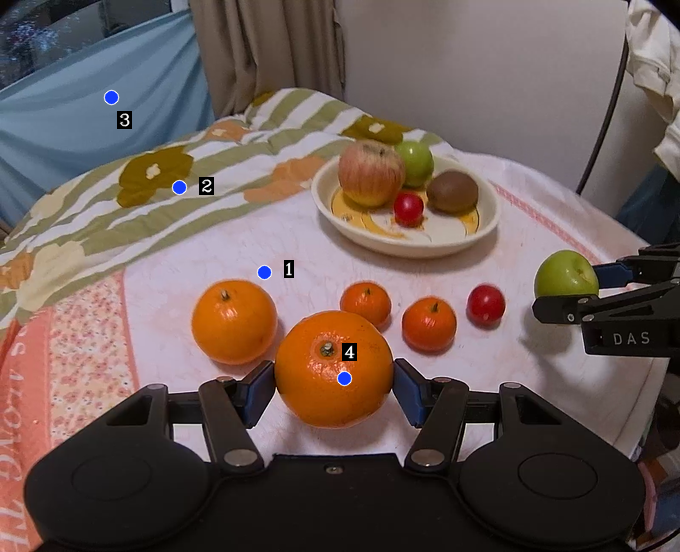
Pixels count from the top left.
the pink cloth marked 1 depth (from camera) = 28 cm
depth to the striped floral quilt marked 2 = 72 cm
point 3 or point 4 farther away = point 3
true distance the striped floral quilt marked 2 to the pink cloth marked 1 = 62 cm
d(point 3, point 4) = 150 cm
